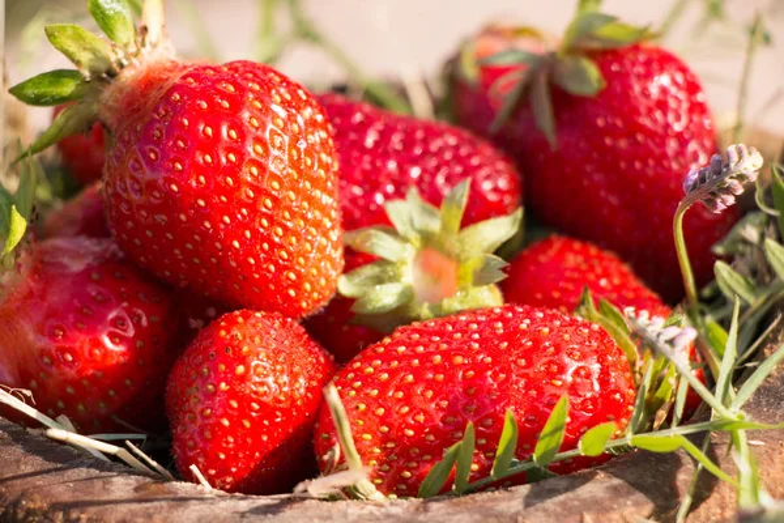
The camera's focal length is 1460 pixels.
Check the length of the green strawberry calyx at 426,262.
[A] 3 cm
[B] 2 cm
A
What's the depth of the green sepal at 601,33 in this frame?
[A] 28 cm
[B] 14 cm
A
Depth-wise, the green strawberry calyx at 426,262 or the green leaf at 728,356: which comes first?
[A] the green leaf
[B] the green strawberry calyx
A
How long is the ripe red strawberry at 474,388 in reality?
[A] 1 cm
[B] 2 cm
[C] 4 cm
C
